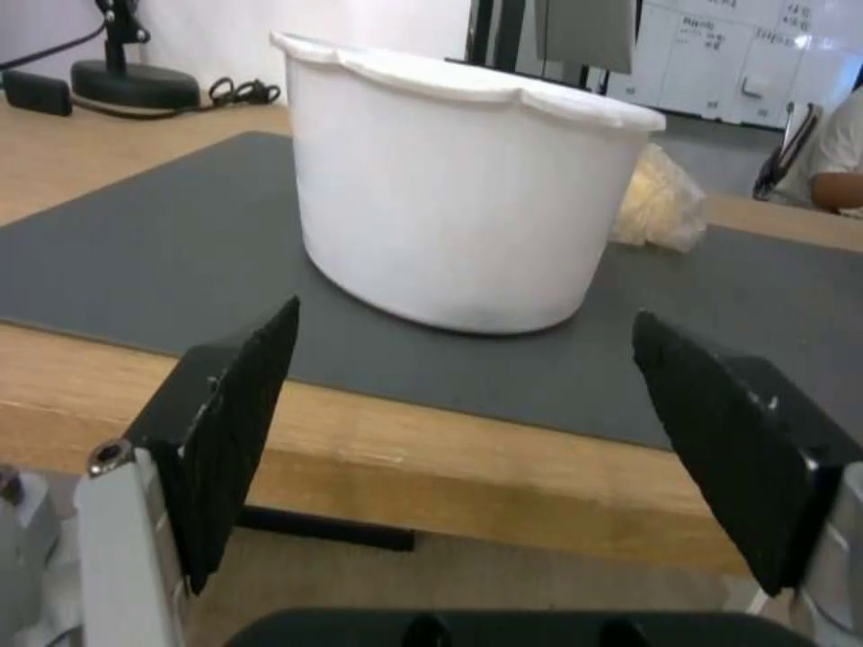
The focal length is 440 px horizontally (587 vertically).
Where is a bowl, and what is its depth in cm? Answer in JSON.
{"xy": [458, 181], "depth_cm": 18.8}
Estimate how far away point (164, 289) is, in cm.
21.7
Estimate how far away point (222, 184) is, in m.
0.356
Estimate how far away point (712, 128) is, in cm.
281.8
